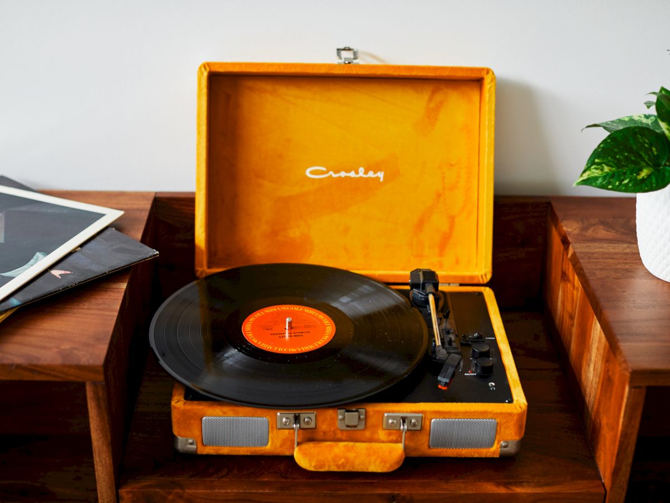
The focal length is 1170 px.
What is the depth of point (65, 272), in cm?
120.5
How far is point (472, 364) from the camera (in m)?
1.223
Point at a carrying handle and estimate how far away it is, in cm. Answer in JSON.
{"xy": [351, 455], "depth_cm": 115.3}
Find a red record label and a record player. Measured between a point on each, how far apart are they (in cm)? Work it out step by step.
Red record label: at (287, 330), depth ≈ 122.7 cm
Record player: at (341, 271), depth ≈ 133.8 cm
Difference across the image ≈ 8.3 cm
Depth difference = 133.8 − 122.7 = 11.1 cm
Total distance = √(difference across the image² + depth difference²) = √(8.3² + 11.1²) = 13.9 cm
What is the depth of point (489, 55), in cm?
137.3
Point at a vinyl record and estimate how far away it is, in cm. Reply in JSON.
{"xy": [280, 348], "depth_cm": 120.4}
